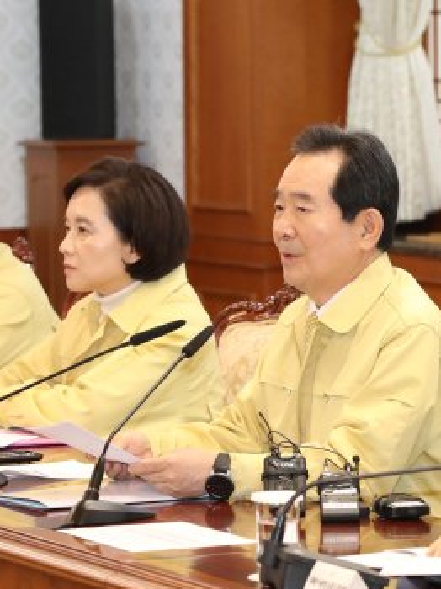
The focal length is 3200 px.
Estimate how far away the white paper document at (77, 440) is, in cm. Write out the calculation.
Endpoints: (47, 426), (135, 462)
True span ~ 16.3 cm
Apparent span = sqrt((135 - 47)**2 + (462 - 426)**2) = 95 px
Depth = focal length * true span / apparent span = 3200 * 16.3 / 95 = 549.1 cm
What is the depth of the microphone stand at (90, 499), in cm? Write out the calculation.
Endpoints: (207, 326), (109, 525)
True span ~ 35.8 cm
Apparent span = sqrt((207 - 109)**2 + (525 - 326)**2) = 222 px
Depth = focal length * true span / apparent span = 3200 * 35.8 / 222 = 516.0 cm
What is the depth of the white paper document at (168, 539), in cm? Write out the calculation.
Endpoints: (60, 531), (253, 542)
True span ~ 29.7 cm
Apparent span = sqrt((253 - 60)**2 + (542 - 531)**2) = 193 px
Depth = focal length * true span / apparent span = 3200 * 29.7 / 193 = 492.4 cm
